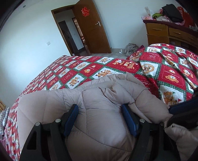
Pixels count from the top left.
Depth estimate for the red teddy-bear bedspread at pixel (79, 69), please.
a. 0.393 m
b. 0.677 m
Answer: a. 0.393 m
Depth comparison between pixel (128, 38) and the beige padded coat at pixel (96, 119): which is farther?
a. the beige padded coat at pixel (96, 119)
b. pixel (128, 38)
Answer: b. pixel (128, 38)
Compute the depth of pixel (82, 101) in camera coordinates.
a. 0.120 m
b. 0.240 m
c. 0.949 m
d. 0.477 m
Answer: a. 0.120 m
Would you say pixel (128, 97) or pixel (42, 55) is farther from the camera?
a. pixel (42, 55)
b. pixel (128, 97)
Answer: a. pixel (42, 55)
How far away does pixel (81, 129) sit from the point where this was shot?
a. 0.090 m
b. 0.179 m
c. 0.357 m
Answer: a. 0.090 m
